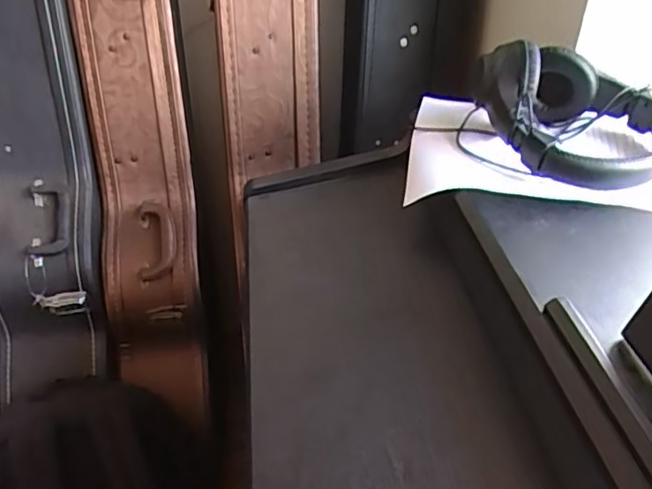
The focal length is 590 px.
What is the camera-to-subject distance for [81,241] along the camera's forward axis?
96.0 centimetres

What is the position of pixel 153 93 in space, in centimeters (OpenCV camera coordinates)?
(-28.9, -25.4, 98.7)

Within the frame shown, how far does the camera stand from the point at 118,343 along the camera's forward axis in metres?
0.991

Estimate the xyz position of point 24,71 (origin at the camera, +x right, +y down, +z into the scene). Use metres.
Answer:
(-0.481, -0.275, 0.929)

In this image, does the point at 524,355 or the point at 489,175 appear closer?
the point at 524,355

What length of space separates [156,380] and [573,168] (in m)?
0.779

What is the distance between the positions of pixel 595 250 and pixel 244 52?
0.753 metres

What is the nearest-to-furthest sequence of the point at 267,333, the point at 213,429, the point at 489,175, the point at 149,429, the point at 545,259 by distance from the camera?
the point at 545,259, the point at 267,333, the point at 489,175, the point at 149,429, the point at 213,429

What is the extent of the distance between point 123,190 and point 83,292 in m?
0.194

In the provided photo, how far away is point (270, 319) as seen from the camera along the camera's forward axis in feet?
1.770

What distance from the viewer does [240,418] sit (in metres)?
1.091

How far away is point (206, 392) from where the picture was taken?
1.070 m

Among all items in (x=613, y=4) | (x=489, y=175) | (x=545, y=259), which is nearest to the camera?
(x=545, y=259)

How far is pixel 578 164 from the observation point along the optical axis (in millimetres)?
548

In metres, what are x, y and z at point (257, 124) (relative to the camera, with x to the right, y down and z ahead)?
(-0.121, -0.212, 1.041)

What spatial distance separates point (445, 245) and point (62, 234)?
626mm

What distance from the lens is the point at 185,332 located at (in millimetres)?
1012

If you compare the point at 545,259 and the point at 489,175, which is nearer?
the point at 545,259

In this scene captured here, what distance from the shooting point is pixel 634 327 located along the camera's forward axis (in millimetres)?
389

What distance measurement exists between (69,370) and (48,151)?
0.367 m

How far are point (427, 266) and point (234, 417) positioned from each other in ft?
2.210

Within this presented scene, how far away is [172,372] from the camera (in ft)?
3.403

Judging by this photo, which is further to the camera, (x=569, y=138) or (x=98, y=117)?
(x=98, y=117)
